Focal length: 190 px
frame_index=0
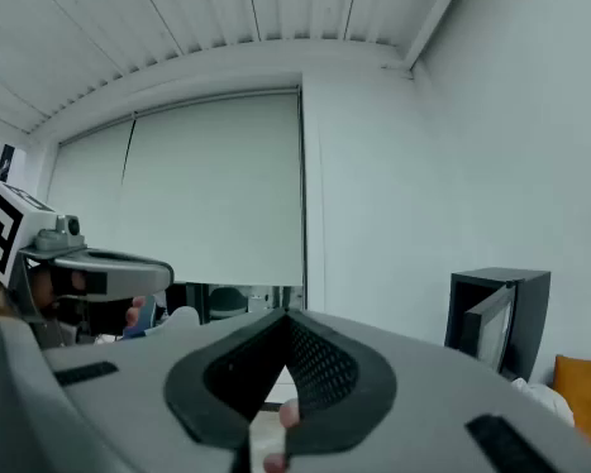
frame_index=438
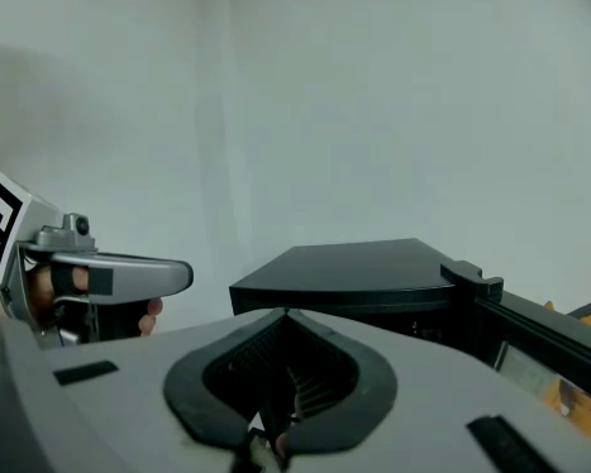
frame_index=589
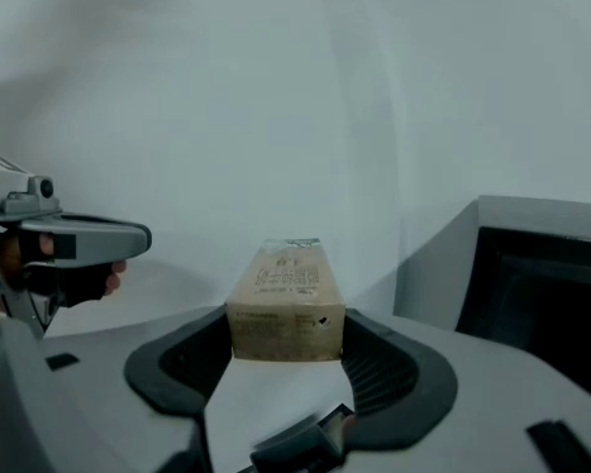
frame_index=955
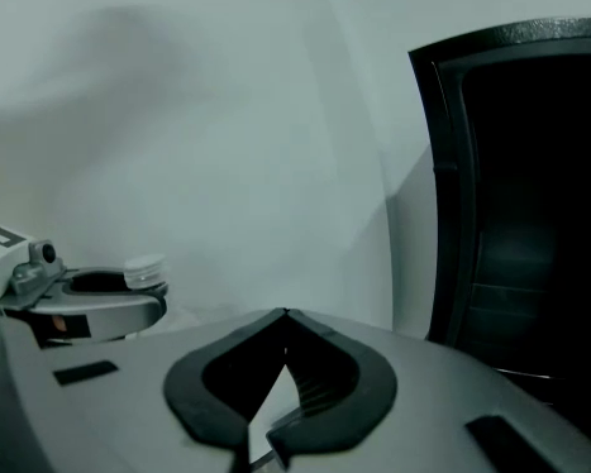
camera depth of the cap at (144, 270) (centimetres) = 12.9
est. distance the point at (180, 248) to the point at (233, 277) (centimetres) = 12.8
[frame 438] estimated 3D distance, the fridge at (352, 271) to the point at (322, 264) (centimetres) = 7.4
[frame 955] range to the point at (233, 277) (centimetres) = 39.8
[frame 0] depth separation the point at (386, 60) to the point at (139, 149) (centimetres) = 25.0
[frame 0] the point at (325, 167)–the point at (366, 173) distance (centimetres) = 27.8
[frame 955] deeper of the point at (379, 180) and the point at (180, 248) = point at (379, 180)
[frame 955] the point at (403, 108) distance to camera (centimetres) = 38.8
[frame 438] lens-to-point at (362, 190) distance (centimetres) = 53.8
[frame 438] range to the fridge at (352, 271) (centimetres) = 32.6
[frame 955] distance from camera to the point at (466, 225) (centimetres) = 13.8
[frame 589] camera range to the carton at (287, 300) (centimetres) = 8.3
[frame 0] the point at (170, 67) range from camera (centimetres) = 116.7
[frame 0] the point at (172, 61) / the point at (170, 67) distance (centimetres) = 8.3
